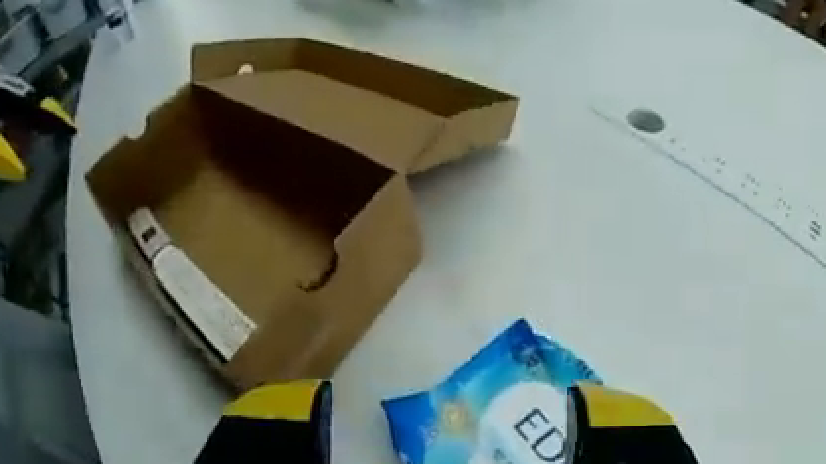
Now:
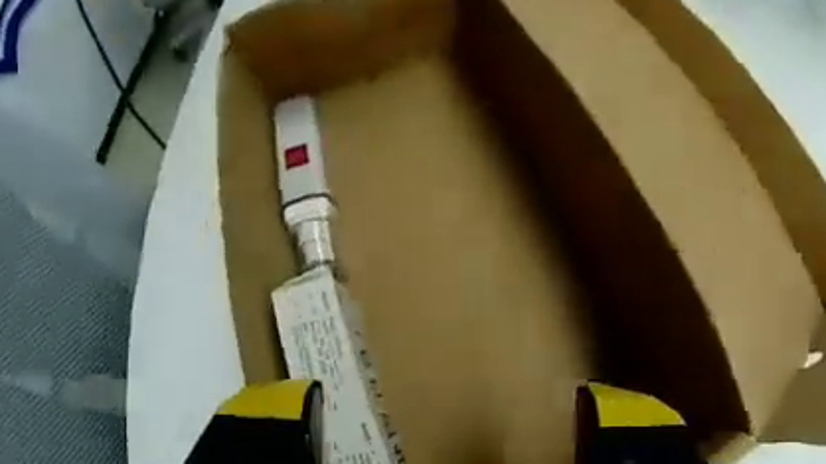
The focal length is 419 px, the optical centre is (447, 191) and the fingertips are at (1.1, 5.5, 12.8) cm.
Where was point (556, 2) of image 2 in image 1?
[262, 86]
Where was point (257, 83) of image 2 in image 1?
[111, 212]
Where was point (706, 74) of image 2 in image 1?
[367, 78]
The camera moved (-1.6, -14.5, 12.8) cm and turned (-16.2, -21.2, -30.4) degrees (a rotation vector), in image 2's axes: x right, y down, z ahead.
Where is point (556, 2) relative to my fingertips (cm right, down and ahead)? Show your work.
In image 1: (262, 86)
Lens distortion: too large to triangulate
Depth by eye ≈ 23.0 cm
Right of the camera ≈ 6.6 cm
Down from the camera ≈ -11.5 cm
Offset = (right, down, depth) - fingertips = (6.6, -11.5, 23.0) - (1.1, 5.5, 12.8) = (5.5, -17.0, 10.2) cm
If I closed now, would that point be between the fingertips? no
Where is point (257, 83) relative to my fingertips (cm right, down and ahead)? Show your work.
In image 1: (111, 212)
Lens distortion: too large to triangulate
Depth by eye ≈ 25.2 cm
Right of the camera ≈ -12.6 cm
Down from the camera ≈ -7.2 cm
Offset = (right, down, depth) - fingertips = (-12.6, -7.2, 25.2) - (1.1, 5.5, 12.8) = (-13.7, -12.7, 12.4) cm
If I closed now, would that point be between the fingertips? no
